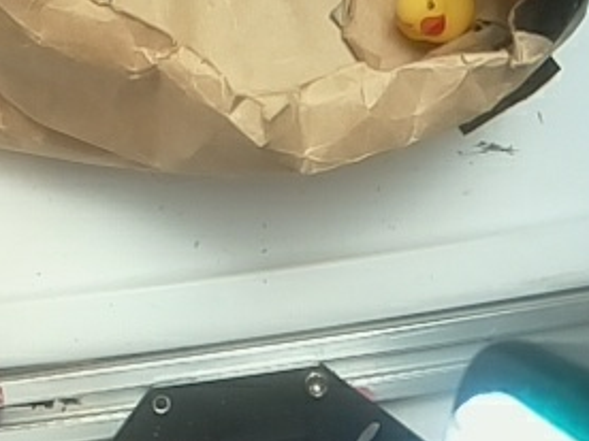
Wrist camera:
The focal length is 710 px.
From the viewpoint of this photo, pixel (60, 260) is 11 inches away.
Pixel (293, 280) has a depth from the camera of 12 inches.
Measured from the camera, pixel (97, 410) is 12 inches away.
